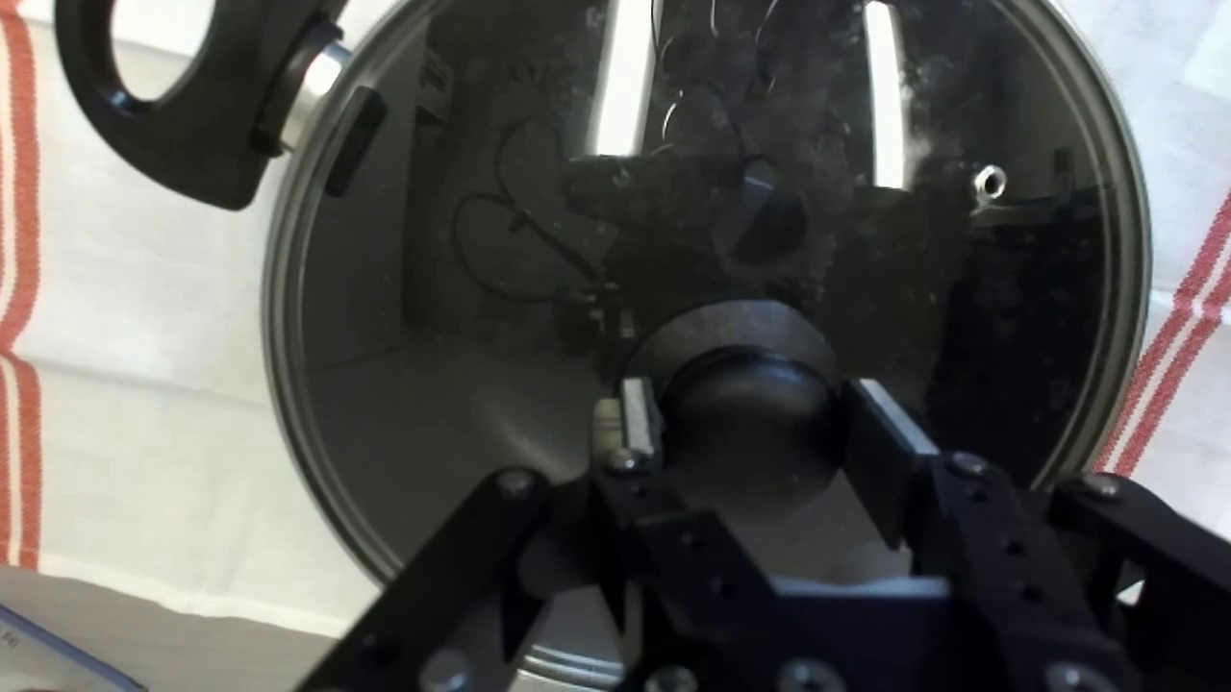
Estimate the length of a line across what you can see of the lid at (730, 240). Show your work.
Actual size: about 25.2 cm
Opposite edges: (268, 309), (1139, 181)
Size in pixels = sqrt((1139 - 268)^2 + (309 - 181)^2) = 880 px
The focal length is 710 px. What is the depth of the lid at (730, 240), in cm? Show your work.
Depth = focal length * actual size / size in pixels = 710 * 25.2 / 880 = 20.3 cm
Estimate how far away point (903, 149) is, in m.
0.195
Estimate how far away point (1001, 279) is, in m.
0.206
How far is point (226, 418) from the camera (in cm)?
33.6
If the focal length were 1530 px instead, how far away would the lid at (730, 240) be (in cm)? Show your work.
Depth = focal length * actual size / size in pixels = 1530 * 25.2 / 880 = 43.8 cm
